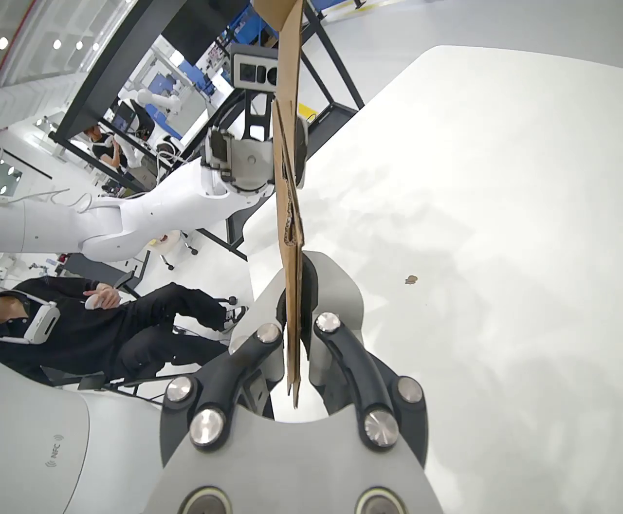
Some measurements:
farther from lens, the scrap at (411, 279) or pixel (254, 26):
pixel (254, 26)
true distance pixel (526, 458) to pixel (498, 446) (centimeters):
2.0
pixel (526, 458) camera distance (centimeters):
15.5
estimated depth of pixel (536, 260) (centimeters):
21.1
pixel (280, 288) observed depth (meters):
0.106
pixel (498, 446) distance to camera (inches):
6.7
